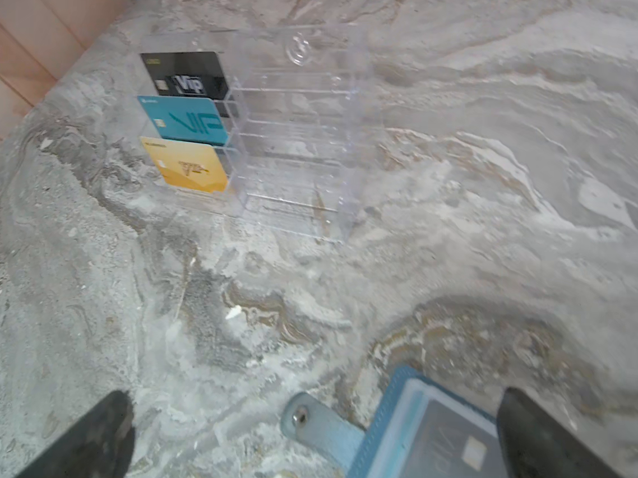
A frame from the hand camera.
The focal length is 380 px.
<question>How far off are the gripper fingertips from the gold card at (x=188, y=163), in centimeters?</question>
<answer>26.7 cm</answer>
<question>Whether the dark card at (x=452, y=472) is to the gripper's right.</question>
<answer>yes</answer>
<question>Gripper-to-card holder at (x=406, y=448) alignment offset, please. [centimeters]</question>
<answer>right 4.9 cm, down 10.2 cm</answer>
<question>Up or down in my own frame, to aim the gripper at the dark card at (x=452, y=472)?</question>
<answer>down</answer>
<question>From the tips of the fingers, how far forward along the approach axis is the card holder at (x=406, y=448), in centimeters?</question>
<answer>5.2 cm</answer>
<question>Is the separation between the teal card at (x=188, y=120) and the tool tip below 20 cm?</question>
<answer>no</answer>
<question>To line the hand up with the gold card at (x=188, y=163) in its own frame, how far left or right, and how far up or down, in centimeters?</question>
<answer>left 10.4 cm, down 3.7 cm</answer>
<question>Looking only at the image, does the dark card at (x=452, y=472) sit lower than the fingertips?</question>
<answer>yes</answer>
